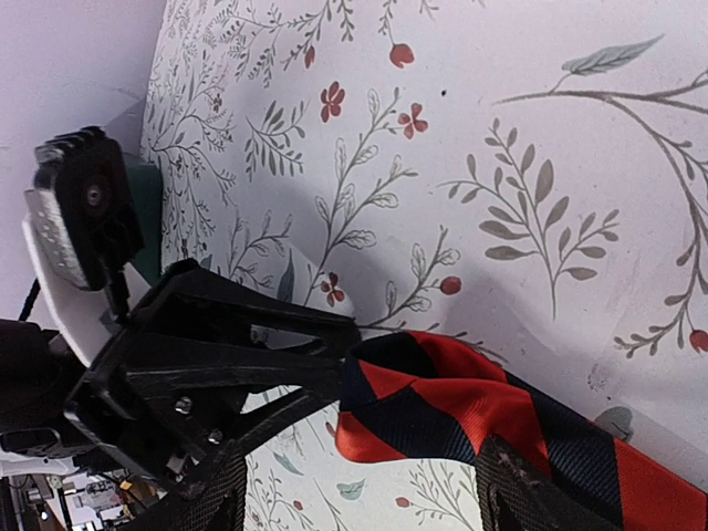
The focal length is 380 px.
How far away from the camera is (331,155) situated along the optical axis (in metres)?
0.151

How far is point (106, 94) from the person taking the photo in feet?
1.357

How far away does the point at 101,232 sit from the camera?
0.111 metres

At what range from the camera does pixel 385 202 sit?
13.2 cm

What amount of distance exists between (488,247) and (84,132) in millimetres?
135

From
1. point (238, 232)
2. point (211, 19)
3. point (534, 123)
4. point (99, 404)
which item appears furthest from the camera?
point (211, 19)

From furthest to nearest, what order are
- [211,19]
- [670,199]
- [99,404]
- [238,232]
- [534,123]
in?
[211,19] > [238,232] > [99,404] > [534,123] > [670,199]

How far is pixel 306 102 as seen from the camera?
16.0 centimetres

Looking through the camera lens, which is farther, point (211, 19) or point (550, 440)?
point (211, 19)

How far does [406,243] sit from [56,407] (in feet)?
0.639

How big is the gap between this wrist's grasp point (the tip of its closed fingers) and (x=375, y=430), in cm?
0.9

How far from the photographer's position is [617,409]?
78mm

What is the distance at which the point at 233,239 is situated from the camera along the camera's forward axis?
0.222 meters

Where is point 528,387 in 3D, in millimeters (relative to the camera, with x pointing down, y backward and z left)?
(35, -95, -49)

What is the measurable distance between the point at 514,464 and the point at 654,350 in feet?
0.146

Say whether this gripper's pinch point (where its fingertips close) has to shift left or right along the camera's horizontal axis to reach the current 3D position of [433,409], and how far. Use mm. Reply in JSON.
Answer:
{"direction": "right", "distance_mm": 18}

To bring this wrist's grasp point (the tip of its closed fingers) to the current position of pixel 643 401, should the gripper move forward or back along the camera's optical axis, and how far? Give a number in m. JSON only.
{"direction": "back", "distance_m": 0.021}

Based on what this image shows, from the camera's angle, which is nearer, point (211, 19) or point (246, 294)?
point (246, 294)

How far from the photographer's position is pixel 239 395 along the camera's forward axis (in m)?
0.151

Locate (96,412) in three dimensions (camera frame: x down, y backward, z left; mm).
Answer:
(57, -113, 99)

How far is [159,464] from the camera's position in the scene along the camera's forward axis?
0.407 feet

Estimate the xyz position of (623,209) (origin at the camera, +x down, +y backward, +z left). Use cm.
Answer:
(-1.3, -7.5, -6.5)

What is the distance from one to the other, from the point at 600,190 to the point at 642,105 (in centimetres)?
2.5

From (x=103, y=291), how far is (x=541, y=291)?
0.164 metres

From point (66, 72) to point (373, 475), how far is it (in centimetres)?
57.2

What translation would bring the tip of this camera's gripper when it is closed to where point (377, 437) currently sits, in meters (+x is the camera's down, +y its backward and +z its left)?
(-0.005, -0.001, -0.005)

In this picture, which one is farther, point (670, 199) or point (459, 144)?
point (459, 144)
